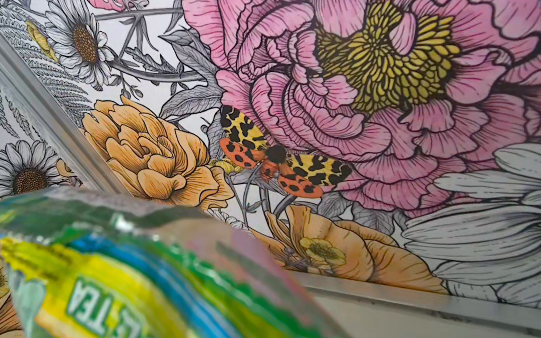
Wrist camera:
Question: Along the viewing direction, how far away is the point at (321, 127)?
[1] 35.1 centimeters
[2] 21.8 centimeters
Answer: [1]

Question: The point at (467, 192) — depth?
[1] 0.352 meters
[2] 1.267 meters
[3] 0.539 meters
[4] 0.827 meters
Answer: [1]

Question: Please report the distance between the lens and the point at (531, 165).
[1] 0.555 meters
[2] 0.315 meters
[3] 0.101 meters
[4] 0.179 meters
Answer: [2]

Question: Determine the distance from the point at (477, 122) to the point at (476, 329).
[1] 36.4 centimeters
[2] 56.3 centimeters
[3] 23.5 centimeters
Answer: [3]

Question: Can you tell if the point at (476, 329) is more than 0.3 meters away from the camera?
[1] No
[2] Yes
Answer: [2]

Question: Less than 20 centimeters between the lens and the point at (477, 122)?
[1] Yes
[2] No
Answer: [2]

